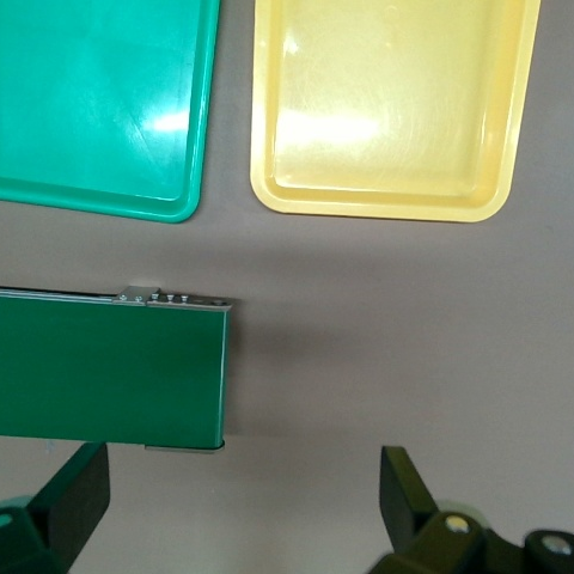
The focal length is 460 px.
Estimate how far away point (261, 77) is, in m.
0.442
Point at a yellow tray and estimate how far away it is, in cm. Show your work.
Location: (389, 101)
Opposite edges: (254, 103), (522, 111)
Span in pixels = √((522 − 254)² + (111 − 103)²) = 268 px
Actual span ≈ 26.2 cm
Distance = focal length × actual span / span in pixels = 460 × 26.2 / 268 = 45.0 cm
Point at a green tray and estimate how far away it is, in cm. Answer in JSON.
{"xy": [75, 101], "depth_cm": 46.7}
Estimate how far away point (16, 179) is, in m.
0.481
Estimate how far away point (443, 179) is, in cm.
49.0
